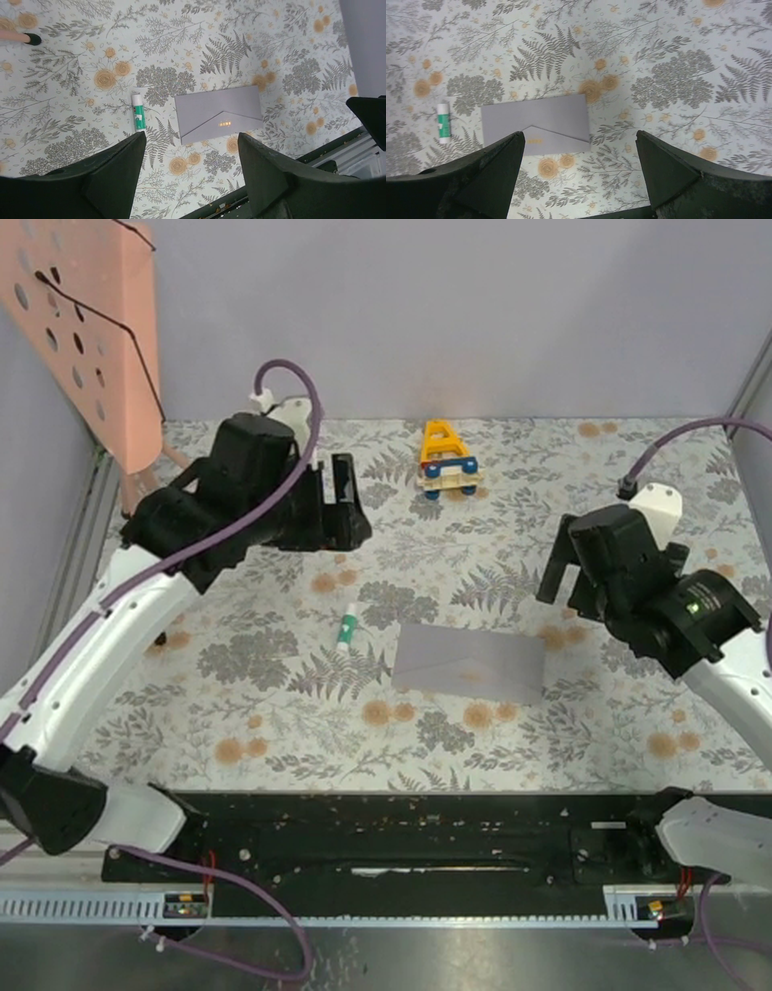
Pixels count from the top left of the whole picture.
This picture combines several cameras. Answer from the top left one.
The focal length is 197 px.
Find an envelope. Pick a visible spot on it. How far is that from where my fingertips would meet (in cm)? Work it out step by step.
Where the fingertips would meet: at (190, 136), depth ≈ 14.9 cm
Envelope: at (218, 111), depth ≈ 46.6 cm
Ahead = object depth − fingertip depth = 46.6 − 14.9 = 31.7 cm
Right of the fingertips ≈ 6.1 cm
Down from the fingertips ≈ -1.8 cm
Total distance = √(ahead² + right² + down²) = √(31.7² + 6.1² + (-1.8)²) = 32.3 cm
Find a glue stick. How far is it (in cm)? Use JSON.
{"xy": [138, 118], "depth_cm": 39.2}
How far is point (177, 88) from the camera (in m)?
0.436
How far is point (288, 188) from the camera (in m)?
0.066
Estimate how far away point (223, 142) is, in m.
0.474
